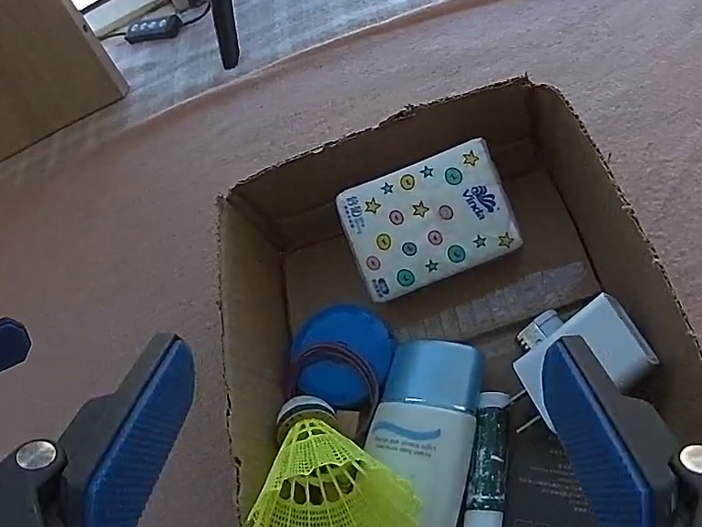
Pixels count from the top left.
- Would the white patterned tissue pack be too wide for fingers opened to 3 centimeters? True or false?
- true
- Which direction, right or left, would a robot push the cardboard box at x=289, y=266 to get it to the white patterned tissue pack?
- right
